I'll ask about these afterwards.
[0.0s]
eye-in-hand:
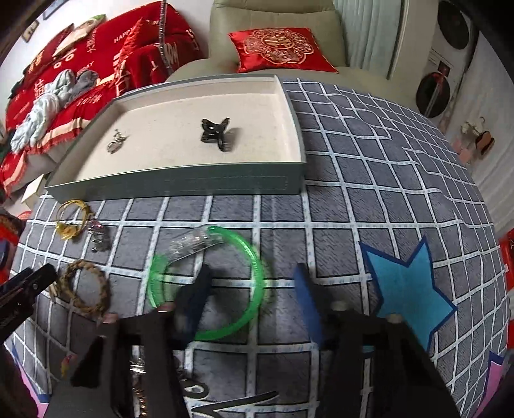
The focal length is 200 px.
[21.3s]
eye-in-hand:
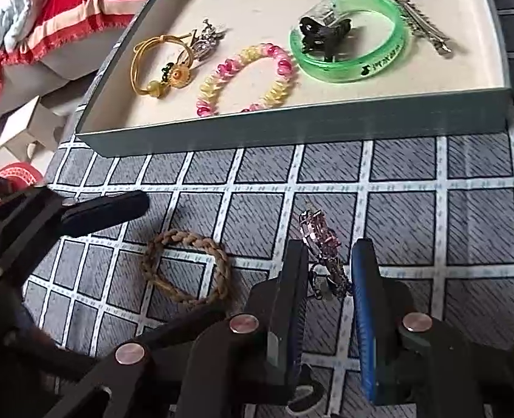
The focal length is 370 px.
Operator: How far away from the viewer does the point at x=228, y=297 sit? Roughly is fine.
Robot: Roughly 19cm.
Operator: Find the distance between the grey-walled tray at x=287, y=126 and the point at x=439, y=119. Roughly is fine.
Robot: Roughly 8cm.
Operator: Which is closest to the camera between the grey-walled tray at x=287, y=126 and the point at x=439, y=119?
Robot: The point at x=439, y=119.
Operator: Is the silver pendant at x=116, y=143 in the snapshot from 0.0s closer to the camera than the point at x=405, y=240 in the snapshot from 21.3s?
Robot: Nope.
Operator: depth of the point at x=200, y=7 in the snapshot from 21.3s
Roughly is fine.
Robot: Roughly 33cm.
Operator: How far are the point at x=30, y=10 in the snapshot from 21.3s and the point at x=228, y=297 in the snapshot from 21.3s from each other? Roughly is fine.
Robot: Roughly 137cm.
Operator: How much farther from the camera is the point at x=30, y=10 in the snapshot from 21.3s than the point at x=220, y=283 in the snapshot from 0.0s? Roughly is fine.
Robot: 90cm.
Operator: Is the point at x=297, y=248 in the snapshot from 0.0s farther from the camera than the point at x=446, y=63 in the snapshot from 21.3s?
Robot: Nope.
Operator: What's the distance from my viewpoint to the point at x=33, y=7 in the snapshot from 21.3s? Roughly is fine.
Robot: Roughly 103cm.
